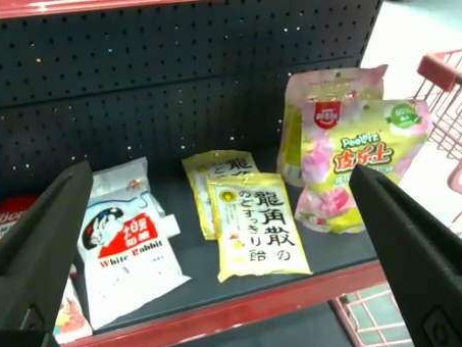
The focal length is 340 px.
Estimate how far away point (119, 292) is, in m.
0.444
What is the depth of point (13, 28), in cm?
42.5
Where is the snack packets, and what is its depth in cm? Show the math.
Location: (252, 212)
Endpoints: (217, 230), (294, 221)
Size in the image = √((294 - 217)² + (230 - 221)²) = 78 px
Real size ≈ 12.2 cm
Distance = focal length · real size / size in the image = 340 · 12.2 / 78 = 53.2 cm
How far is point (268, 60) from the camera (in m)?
0.553
